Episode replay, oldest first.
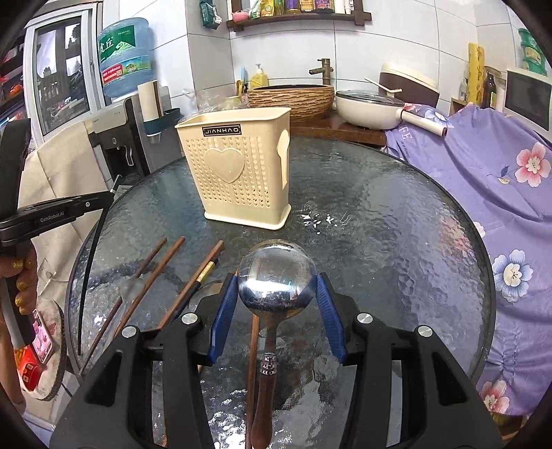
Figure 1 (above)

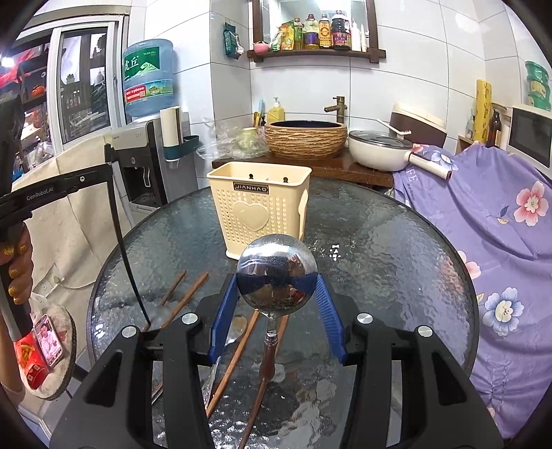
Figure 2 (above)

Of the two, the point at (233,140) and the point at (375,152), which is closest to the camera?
the point at (375,152)

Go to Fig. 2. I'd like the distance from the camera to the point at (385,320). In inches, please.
9.7 in

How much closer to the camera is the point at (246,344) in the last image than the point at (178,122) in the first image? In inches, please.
22.7 in

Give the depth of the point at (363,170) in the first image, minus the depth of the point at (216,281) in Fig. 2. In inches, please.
4.1 in

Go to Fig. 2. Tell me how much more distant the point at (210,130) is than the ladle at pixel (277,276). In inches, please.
31.9 in

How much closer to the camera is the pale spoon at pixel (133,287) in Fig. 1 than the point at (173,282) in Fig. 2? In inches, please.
4.1 in

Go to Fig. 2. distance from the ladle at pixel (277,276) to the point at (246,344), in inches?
7.0 in

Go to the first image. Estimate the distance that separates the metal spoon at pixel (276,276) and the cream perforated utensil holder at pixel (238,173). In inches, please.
7.0 in

